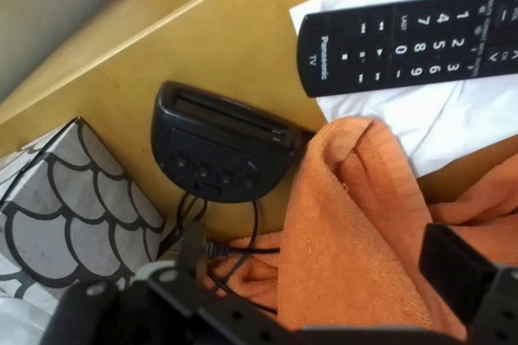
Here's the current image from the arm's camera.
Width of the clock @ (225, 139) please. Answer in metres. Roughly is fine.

About 0.09 m, judging by the image.

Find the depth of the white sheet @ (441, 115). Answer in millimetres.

It's 261 mm away.

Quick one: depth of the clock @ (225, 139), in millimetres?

249 mm or so.

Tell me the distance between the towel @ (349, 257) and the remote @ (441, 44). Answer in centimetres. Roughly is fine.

It's about 14 cm.

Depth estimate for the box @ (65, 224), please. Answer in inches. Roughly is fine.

I'd estimate 9 in.

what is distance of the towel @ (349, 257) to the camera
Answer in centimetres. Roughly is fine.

Estimated at 27 cm.

